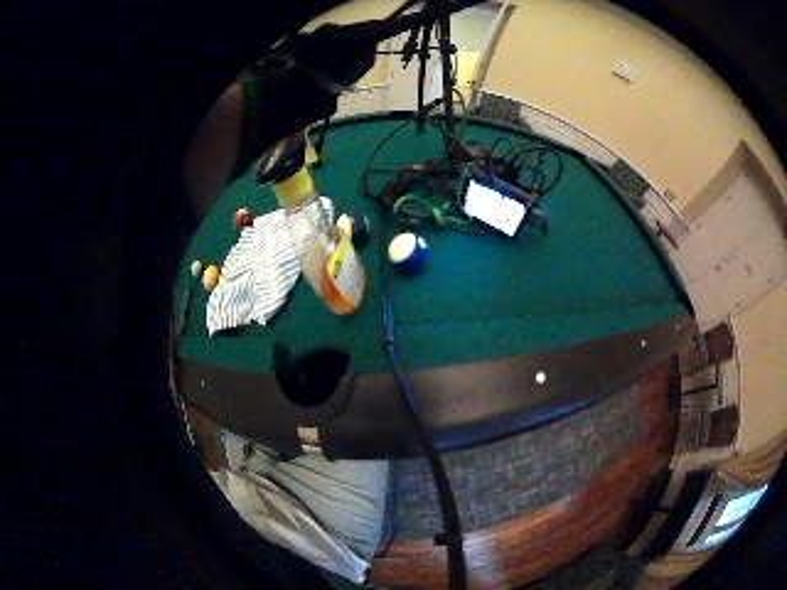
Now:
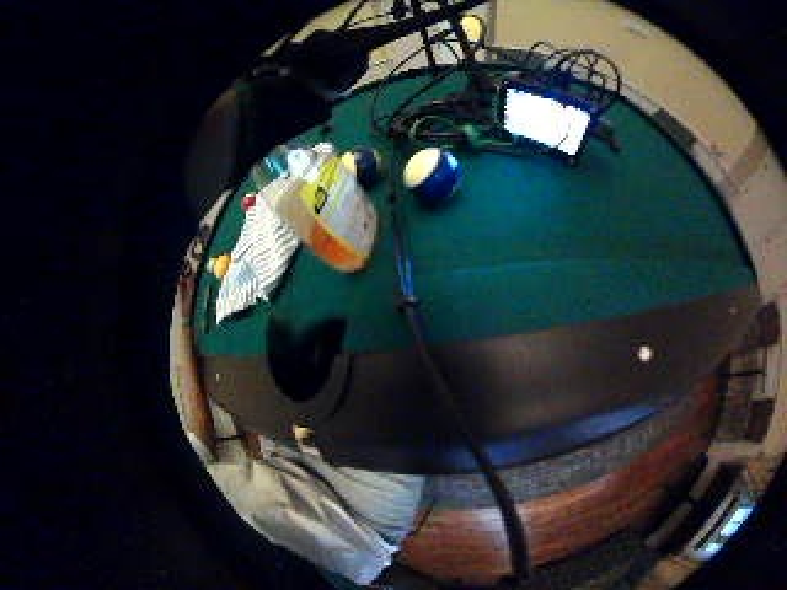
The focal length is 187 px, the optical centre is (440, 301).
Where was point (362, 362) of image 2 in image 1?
[353, 381]
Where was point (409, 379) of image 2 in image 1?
[387, 393]
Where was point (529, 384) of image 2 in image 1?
[467, 397]
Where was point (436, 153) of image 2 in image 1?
[412, 240]
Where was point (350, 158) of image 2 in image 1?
[347, 221]
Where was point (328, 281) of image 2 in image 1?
[322, 317]
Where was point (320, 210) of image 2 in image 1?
[337, 276]
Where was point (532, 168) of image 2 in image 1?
[483, 244]
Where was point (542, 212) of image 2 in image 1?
[483, 282]
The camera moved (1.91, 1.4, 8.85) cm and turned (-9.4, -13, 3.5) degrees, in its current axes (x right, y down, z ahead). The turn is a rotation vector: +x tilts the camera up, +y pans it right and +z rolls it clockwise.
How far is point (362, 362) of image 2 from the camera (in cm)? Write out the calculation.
In image 1: (353, 381)
Lens distortion: too large to triangulate
Depth by eye ≈ 16.5 cm
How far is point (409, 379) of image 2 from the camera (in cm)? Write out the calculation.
In image 1: (387, 393)
Lens distortion: too large to triangulate
Depth by eye ≈ 15.4 cm
